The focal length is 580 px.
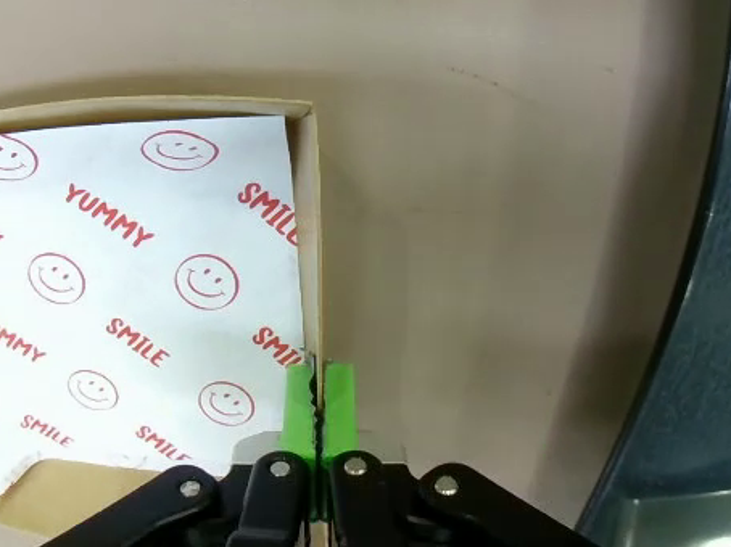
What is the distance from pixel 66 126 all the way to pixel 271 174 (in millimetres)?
48

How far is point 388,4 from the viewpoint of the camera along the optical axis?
12.3cm

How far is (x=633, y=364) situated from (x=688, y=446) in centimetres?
4.5

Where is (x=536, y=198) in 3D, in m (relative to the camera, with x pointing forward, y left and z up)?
(0.145, -0.044, 0.019)

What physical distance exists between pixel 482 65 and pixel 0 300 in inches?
5.55

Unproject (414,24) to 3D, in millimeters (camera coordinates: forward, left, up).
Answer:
(125, -12, 56)

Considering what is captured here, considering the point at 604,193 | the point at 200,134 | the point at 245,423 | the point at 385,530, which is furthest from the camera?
the point at 245,423

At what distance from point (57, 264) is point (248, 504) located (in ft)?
0.278

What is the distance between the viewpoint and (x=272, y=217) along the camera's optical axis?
13.3cm

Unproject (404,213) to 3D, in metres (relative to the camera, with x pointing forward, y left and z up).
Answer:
(0.147, -0.010, 0.015)

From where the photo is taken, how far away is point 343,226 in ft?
0.487

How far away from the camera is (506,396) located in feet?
0.569

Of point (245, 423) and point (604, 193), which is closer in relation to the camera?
point (604, 193)

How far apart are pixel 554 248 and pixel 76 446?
16.2cm

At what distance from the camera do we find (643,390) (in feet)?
0.524

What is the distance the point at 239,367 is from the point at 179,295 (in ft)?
0.089

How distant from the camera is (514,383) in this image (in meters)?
0.171

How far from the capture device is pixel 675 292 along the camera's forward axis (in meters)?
0.150

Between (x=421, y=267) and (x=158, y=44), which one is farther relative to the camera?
(x=421, y=267)

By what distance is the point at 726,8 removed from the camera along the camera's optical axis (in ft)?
0.397

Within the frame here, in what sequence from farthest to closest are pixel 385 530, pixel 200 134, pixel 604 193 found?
pixel 604 193, pixel 200 134, pixel 385 530

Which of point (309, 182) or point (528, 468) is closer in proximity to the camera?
point (309, 182)

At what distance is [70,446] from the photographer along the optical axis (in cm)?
17.3
